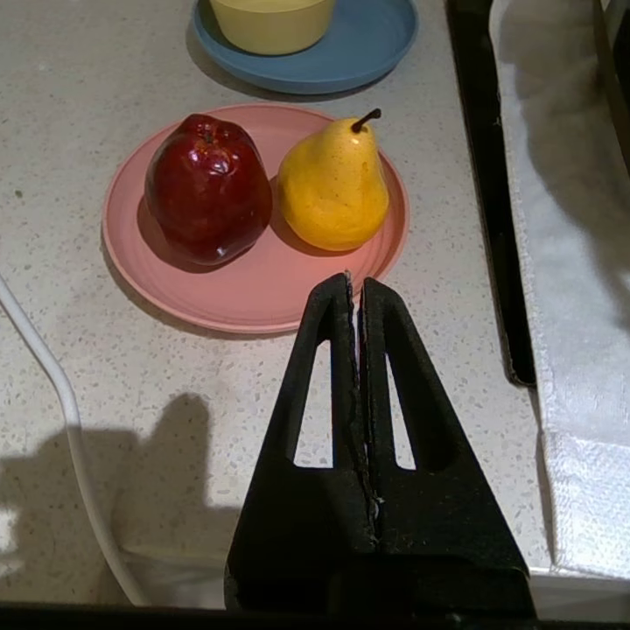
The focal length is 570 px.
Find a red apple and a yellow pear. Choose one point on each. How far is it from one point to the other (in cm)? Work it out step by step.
Red apple: pixel (207, 191), depth: about 29.0 cm
Yellow pear: pixel (332, 176), depth: about 31.2 cm
Gap in the image plane: about 6.6 cm
Depth gap = 31.2 - 29.0 = 2.2 cm
Straight-line distance = sqrt(gap in the image plane^2 + depth gap^2) = sqrt(6.6^2 + 2.2^2) = 7.0 cm
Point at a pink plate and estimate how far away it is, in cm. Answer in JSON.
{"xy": [242, 296], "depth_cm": 33.4}
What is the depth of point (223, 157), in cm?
28.8
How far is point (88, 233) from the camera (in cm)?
36.0
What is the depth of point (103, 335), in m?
0.322
